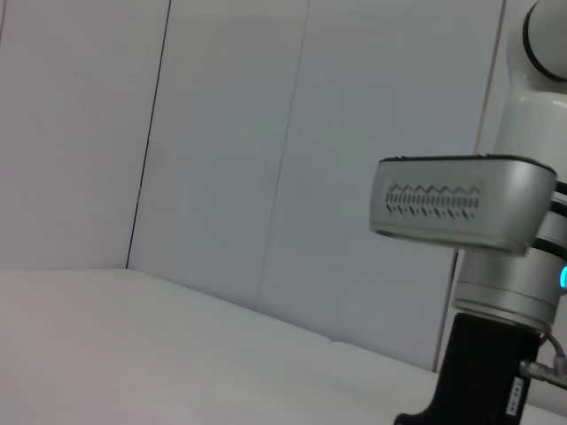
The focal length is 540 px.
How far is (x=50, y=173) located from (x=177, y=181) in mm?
252

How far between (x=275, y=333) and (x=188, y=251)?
318mm

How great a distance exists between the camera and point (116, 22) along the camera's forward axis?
109.8 cm

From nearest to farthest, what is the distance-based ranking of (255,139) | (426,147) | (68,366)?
(68,366), (426,147), (255,139)

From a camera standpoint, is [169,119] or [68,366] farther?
[169,119]

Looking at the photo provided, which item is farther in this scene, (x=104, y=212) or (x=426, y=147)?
(x=104, y=212)

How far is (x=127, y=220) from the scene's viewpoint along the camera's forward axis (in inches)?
47.46

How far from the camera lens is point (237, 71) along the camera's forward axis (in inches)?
43.11

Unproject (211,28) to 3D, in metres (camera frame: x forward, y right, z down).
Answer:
(1.134, -0.139, -0.391)

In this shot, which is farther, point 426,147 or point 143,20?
point 143,20

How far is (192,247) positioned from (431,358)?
53.1 cm

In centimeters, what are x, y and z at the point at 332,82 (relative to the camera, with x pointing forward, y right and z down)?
(98.4, 10.0, -24.2)

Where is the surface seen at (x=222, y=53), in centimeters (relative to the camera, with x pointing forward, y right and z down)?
(111.7, -11.3, -33.4)

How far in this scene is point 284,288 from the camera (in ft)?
3.356

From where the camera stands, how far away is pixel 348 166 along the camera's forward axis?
3.145 ft

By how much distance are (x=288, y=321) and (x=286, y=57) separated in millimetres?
505

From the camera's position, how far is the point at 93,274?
3.670 feet

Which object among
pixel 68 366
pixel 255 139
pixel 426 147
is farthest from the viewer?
pixel 255 139

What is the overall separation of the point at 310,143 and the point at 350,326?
0.339 m

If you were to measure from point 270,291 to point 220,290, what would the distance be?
12.3 centimetres

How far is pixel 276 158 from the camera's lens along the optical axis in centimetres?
103.9

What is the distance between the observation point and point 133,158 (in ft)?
3.896

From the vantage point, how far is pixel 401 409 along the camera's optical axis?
0.673 metres
